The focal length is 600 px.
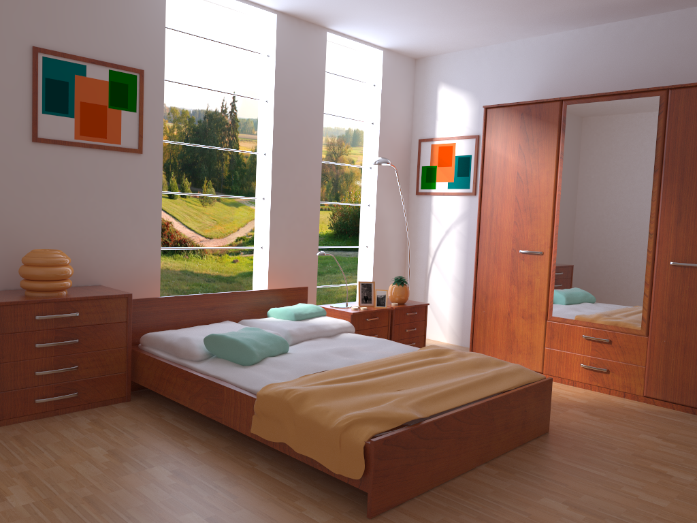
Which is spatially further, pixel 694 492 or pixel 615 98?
pixel 615 98

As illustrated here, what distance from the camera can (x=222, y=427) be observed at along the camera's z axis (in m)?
3.10

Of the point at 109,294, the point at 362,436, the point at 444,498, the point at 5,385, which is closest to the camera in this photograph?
the point at 362,436

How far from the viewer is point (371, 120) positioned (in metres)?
5.43

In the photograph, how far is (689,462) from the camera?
291 cm

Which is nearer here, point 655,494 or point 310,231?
point 655,494

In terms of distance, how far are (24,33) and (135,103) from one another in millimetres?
694

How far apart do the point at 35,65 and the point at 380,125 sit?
2880 millimetres

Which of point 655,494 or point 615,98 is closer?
point 655,494

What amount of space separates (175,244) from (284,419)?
4.15 meters

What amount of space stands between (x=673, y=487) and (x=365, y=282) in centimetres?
250

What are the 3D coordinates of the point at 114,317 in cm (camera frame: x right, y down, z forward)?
(-130, 31, 334)

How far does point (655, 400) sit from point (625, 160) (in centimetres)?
154

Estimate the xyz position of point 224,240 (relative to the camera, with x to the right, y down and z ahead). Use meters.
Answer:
(-1.37, -0.23, 6.63)

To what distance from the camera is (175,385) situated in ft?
10.4

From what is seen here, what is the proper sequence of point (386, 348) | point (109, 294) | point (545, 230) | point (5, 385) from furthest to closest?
1. point (545, 230)
2. point (386, 348)
3. point (109, 294)
4. point (5, 385)

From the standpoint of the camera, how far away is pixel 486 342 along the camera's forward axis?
4.66 metres

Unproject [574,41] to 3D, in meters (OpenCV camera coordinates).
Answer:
(1.72, -1.67, 4.59)

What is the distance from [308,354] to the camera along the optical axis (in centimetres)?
339

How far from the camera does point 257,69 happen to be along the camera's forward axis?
667 centimetres

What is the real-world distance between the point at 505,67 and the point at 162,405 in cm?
373

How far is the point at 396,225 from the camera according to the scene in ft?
18.5

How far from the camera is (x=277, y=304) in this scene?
14.3ft
